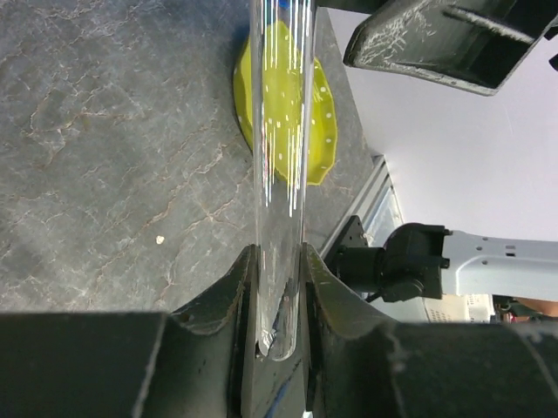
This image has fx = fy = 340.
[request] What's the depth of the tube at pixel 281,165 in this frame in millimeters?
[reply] 109
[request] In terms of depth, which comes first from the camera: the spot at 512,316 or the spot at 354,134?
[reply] spot at 354,134
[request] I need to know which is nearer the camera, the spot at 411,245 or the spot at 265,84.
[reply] spot at 265,84
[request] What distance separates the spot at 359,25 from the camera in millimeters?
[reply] 107
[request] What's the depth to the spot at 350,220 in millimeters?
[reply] 540
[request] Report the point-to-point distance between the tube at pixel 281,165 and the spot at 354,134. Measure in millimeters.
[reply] 516
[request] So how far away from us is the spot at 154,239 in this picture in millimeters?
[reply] 265
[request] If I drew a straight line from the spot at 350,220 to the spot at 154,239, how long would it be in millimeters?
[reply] 344
